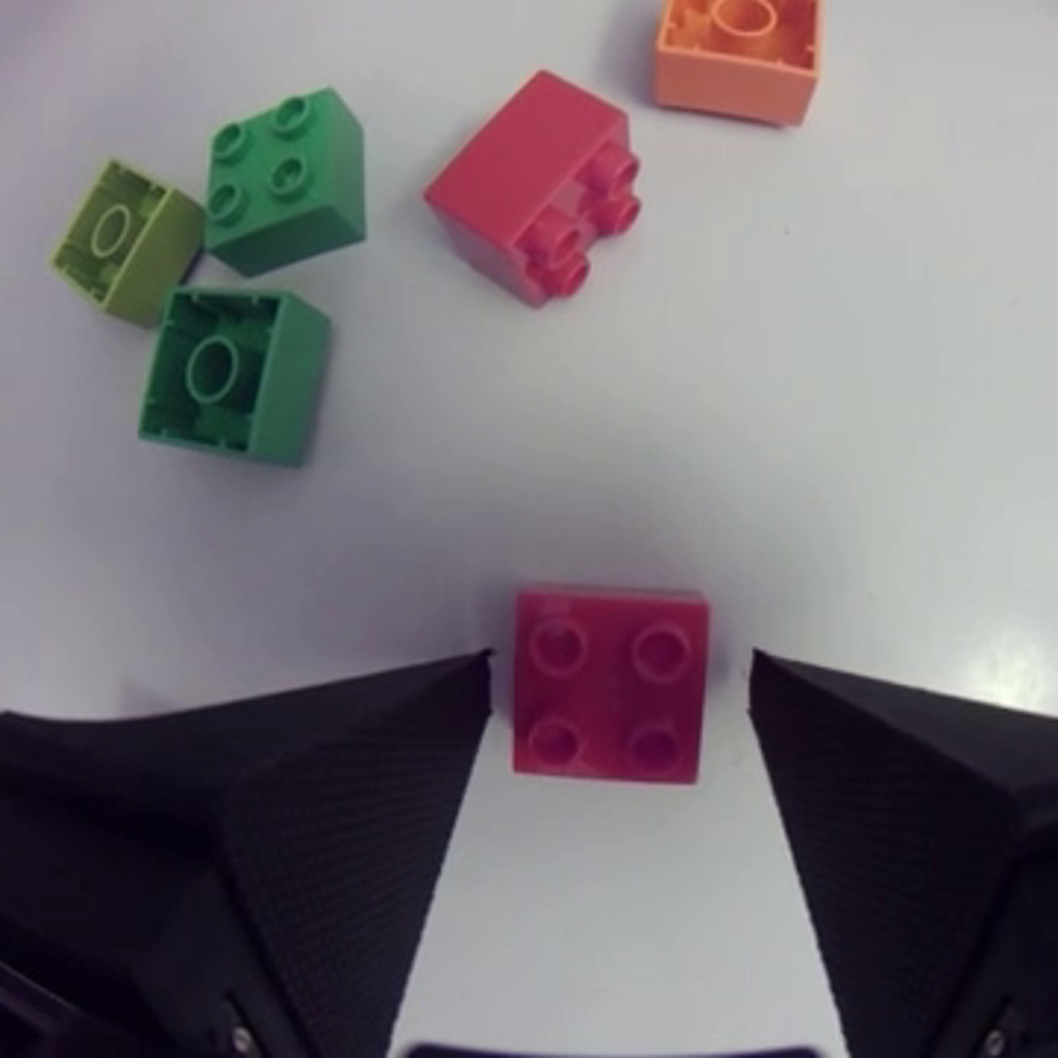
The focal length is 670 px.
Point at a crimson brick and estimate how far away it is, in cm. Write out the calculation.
Pixel: (609, 721)
Edge pixels: (513, 679), (704, 689)
Size in pixels = sqrt((704 - 513)^2 + (689 - 679)^2) = 191 px
Physical size ≈ 3.1 cm
Depth = focal length * physical size / size in pixels = 670 * 3.1 / 191 = 10.9 cm
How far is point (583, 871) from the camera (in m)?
0.123
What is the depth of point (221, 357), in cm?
11.4
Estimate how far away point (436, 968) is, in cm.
12.3
